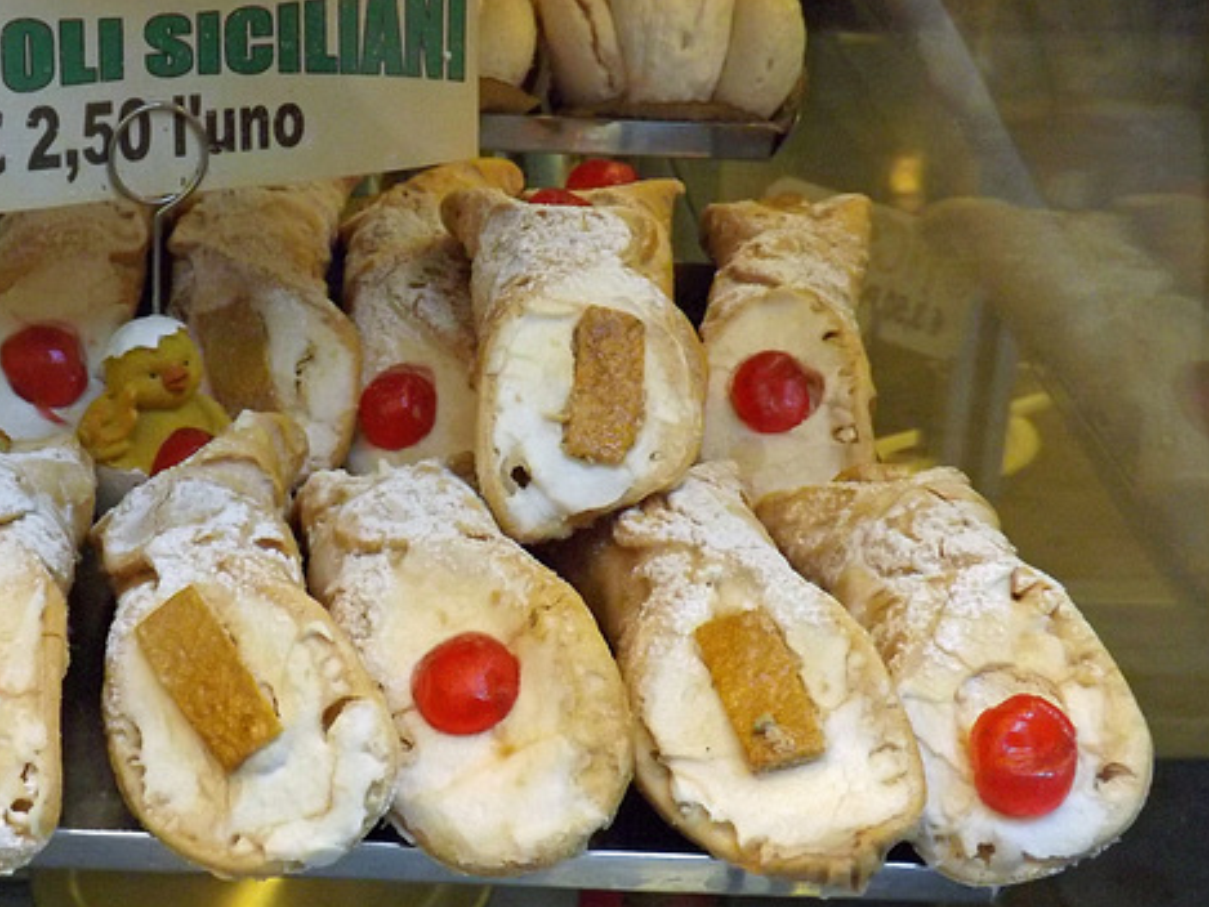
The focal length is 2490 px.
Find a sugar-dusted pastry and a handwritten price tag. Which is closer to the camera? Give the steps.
Sugar-dusted pastry: at (235, 671), depth ≈ 40.8 cm
Handwritten price tag: at (91, 81), depth ≈ 47.5 cm
Comparison: 40.8 < 47.5
Closer to the camera: sugar-dusted pastry
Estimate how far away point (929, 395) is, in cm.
58.2
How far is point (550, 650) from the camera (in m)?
0.422
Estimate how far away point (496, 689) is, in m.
0.419
